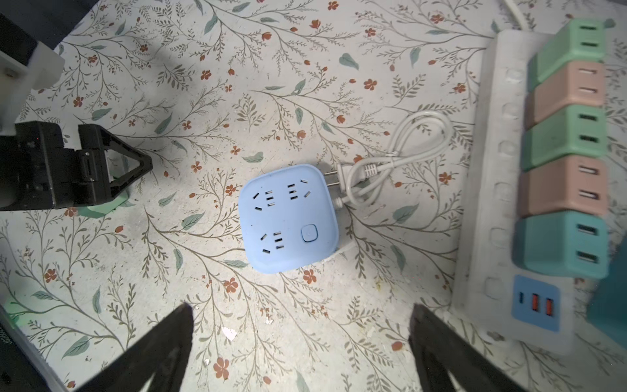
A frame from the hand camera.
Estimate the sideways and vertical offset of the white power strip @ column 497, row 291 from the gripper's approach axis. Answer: The sideways and vertical offset from the gripper's axis to the white power strip @ column 497, row 291 is 6.6 inches to the right and 2.7 inches down.
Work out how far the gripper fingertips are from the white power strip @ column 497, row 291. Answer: The white power strip @ column 497, row 291 is located 7.6 inches from the end effector's fingertips.
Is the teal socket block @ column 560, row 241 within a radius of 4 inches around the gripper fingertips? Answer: No
